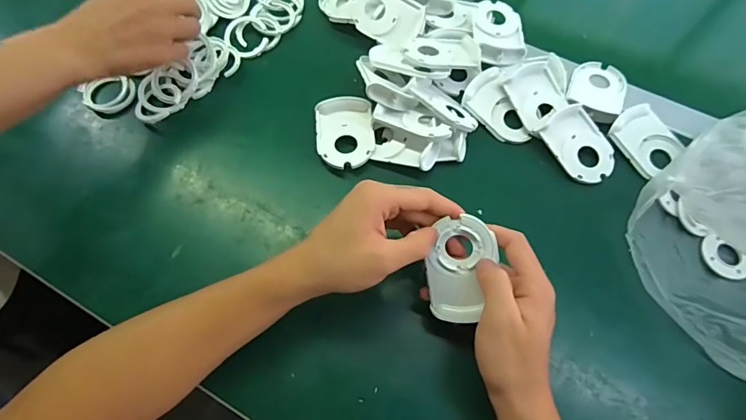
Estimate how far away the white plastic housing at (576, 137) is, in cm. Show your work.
Edges: (557, 111), (606, 177)
True size ≈ 8.3 cm
Size in pixels = √((606 − 557)² + (177 − 111)²) = 82 px
Focal length ≈ 430 px
Depth = focal length × true size ÷ size in pixels = 430 × 8.3 ÷ 82 = 43.5 cm
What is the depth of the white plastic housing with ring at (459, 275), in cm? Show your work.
Edges: (470, 214), (445, 321)
True size ≈ 8.9 cm
Size in pixels = √((470 − 445)² + (321 − 214)²) = 110 px
Depth = focal length × true size ÷ size in pixels = 430 × 8.9 ÷ 110 = 34.8 cm
